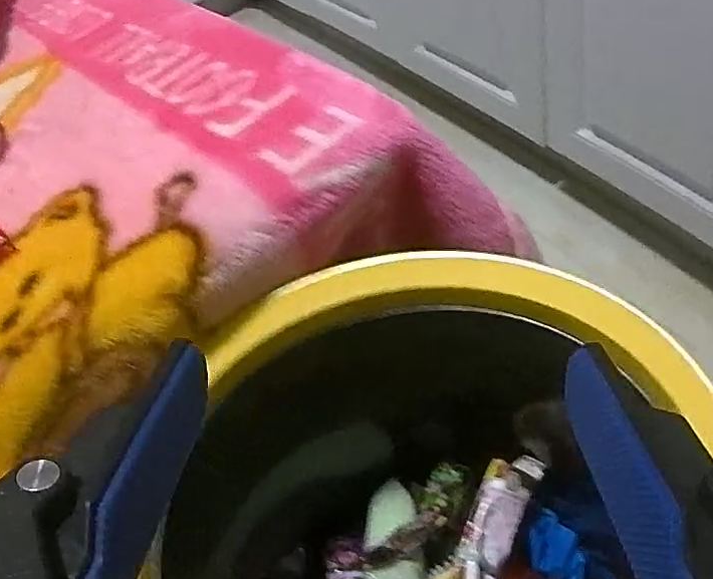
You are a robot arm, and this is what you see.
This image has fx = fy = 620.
Depth estimate for the point at x=275, y=412, please.
[A] 9.0 cm
[B] 4.6 cm
[C] 33.7 cm
[D] 17.4 cm
[C]
Of the two, the point at x=238, y=440 and the point at x=369, y=545, which one is farther back?
[A] the point at x=369, y=545
[B] the point at x=238, y=440
[A]
distance camera the point at x=189, y=131
[A] 24.1 cm
[B] 34.3 cm
[C] 69.6 cm
[D] 48.9 cm
[B]
What distance is the point at x=114, y=365 from the camera at?
[A] 16.3 cm
[B] 9.9 cm
[C] 26.7 cm
[C]
Relative to the camera, is the point at x=322, y=15 nearer than the point at x=392, y=287?
[A] Yes
[B] No
[B]
